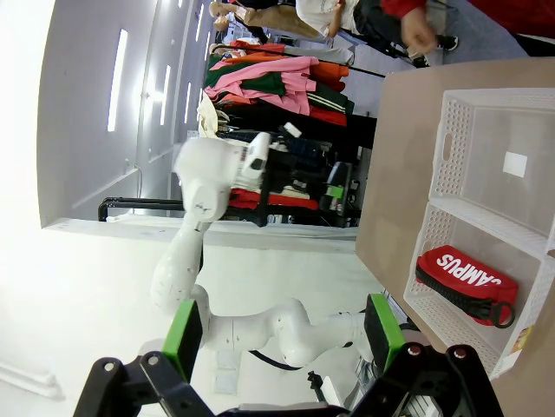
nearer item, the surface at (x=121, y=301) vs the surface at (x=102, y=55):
the surface at (x=121, y=301)
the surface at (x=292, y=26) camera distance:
262 cm
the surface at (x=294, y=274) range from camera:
204 cm
